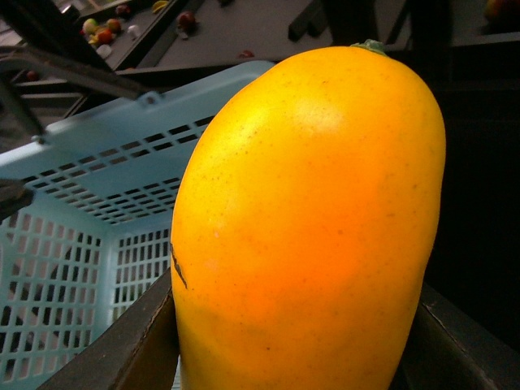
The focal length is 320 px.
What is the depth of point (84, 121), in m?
0.303
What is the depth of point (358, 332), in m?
0.064
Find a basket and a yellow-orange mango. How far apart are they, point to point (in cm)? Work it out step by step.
Basket: at (84, 249), depth ≈ 43.2 cm
Yellow-orange mango: at (305, 213), depth ≈ 6.1 cm
Difference across the image ≈ 25.4 cm
Depth difference = 43.2 - 6.1 = 37.1 cm
Straight-line distance = sqrt(difference across the image^2 + depth difference^2) = sqrt(25.4^2 + 37.1^2) = 45.0 cm
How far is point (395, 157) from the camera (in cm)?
6.2
